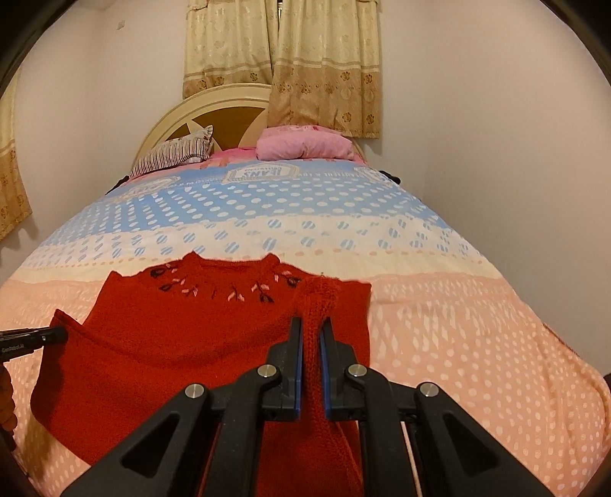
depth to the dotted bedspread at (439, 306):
10.9 inches
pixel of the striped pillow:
(172, 153)
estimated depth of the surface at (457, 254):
16.1 inches
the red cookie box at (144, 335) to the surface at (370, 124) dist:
Red cookie box not visible
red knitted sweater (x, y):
(183, 337)
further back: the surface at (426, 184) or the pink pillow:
The surface at (426, 184)
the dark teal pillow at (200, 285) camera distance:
Not in frame
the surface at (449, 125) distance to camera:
46.3 inches
